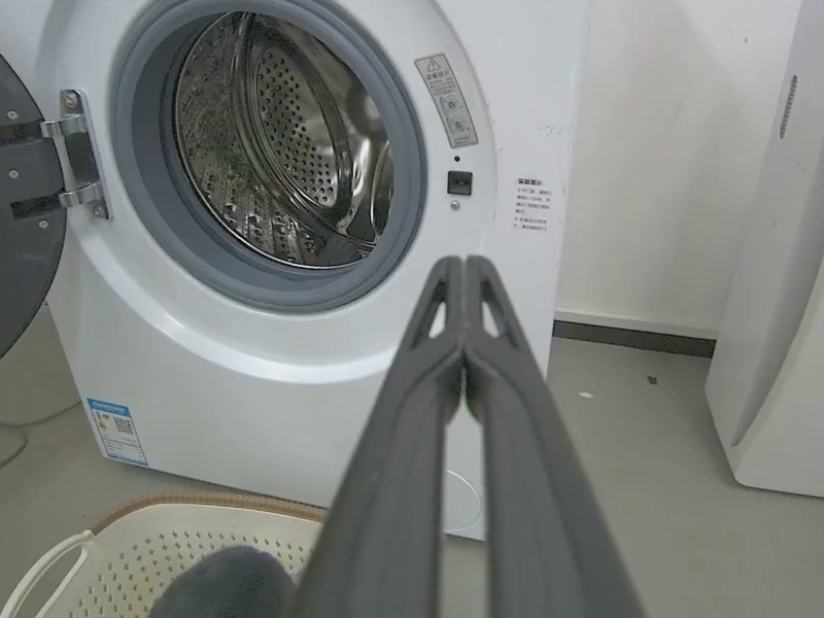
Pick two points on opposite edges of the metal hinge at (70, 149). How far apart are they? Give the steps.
True size ≈ 11.3 cm
Endpoints: (59, 96), (82, 205)
Size in the image = √((82 - 59)² + (205 - 96)²) = 111 px
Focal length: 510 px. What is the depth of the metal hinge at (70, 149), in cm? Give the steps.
Distance from the camera = focal length · true size / size in the image = 510 · 11.3 / 111 = 51.9 cm
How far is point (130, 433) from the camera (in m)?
0.675
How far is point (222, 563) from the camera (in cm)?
48.4
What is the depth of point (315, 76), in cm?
82.5
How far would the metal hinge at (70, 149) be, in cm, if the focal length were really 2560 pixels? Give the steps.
Distance from the camera = focal length · true size / size in the image = 2560 · 11.3 / 111 = 260.6 cm
